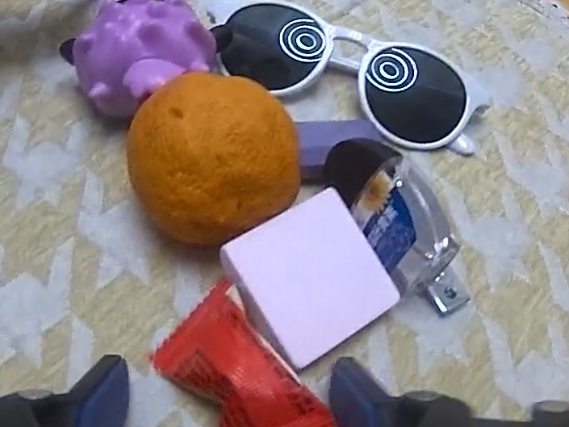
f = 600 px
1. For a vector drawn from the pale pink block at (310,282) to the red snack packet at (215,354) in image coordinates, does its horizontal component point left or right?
left
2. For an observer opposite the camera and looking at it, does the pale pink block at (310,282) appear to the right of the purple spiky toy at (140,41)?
no
